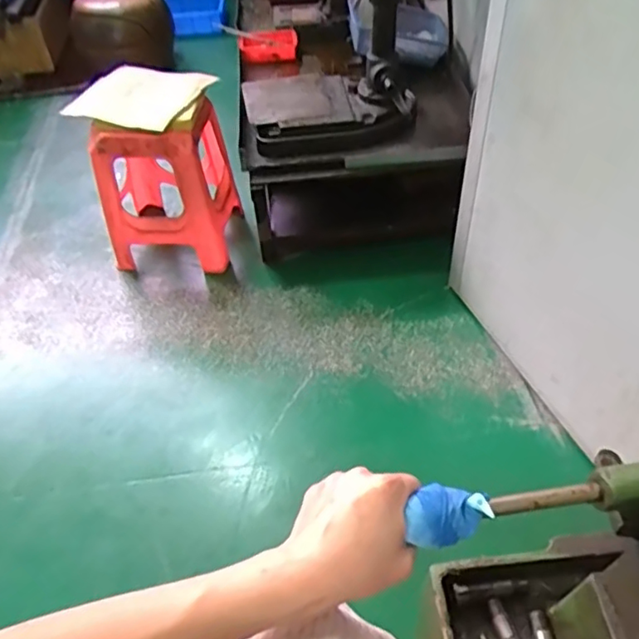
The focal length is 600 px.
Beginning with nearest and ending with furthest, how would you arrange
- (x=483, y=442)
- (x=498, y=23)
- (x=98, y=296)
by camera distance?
(x=498, y=23) → (x=483, y=442) → (x=98, y=296)

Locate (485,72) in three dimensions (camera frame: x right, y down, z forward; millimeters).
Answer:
(356, -528, 1290)

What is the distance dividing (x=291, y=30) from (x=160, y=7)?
0.75 m

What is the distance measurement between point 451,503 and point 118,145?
4.965ft

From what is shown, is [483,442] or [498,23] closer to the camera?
[498,23]

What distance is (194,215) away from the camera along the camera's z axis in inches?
70.37

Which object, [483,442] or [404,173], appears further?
[404,173]

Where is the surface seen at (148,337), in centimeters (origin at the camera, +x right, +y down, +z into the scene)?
(-51.0, 5.3, 179.3)

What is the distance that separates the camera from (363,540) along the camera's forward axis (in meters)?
0.36

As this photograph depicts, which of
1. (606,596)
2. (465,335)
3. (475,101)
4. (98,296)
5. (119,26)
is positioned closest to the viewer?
(606,596)

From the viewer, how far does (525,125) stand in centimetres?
127.4

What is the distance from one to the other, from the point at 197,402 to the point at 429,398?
61.5 centimetres

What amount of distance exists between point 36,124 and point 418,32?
1476 mm

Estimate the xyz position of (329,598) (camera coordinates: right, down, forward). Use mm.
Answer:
(6, 160, 346)

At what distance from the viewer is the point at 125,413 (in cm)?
159.7

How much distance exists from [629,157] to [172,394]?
1206mm

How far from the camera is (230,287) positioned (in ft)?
6.35

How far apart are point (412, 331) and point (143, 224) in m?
0.87

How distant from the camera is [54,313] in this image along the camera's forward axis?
186.2 centimetres

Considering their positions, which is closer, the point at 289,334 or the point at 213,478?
the point at 213,478

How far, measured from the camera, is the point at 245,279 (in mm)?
1978

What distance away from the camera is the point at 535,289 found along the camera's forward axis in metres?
1.49

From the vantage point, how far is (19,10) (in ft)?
7.64
